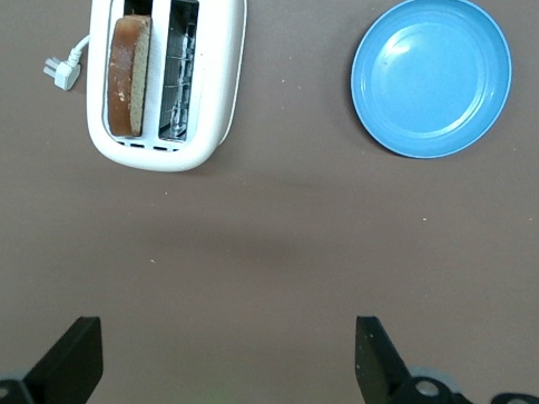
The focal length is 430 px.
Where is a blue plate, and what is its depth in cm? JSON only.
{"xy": [430, 79], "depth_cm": 54.4}
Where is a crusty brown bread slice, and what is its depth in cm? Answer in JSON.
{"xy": [128, 46], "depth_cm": 33.9}
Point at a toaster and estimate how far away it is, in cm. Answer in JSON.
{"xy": [168, 10], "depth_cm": 38.6}
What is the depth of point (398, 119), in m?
0.552
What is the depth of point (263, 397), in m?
0.646
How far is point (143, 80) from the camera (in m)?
0.386
